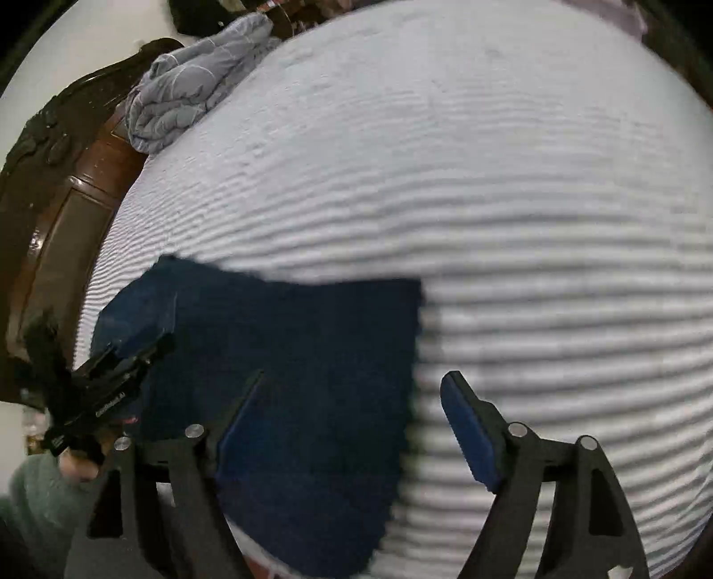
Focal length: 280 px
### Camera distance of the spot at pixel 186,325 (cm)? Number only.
25.8

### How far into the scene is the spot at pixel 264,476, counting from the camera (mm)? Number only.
161

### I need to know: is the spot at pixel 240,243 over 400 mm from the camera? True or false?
false

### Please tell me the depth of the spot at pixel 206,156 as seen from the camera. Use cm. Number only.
45.0

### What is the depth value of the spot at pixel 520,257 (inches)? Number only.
6.1

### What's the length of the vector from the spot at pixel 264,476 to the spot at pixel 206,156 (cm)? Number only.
56.6

